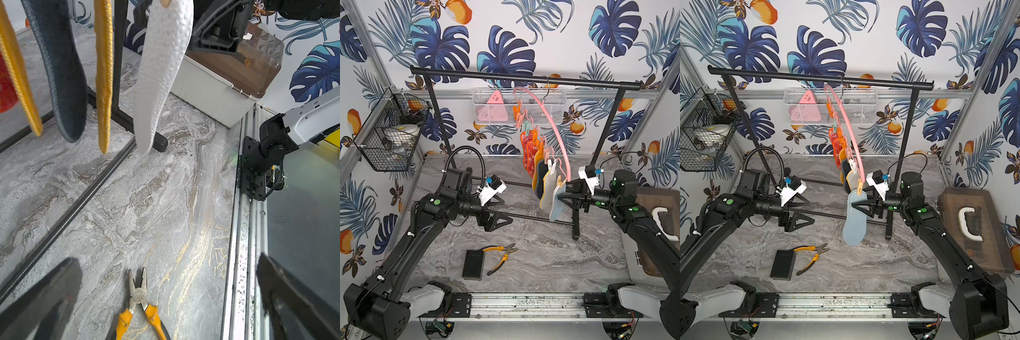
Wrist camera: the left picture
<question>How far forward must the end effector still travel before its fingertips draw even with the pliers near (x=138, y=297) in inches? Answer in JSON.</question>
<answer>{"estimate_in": 4.5}</answer>
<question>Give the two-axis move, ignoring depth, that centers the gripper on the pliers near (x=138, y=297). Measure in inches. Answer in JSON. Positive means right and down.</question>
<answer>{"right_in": -2.0, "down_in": 9.0}</answer>
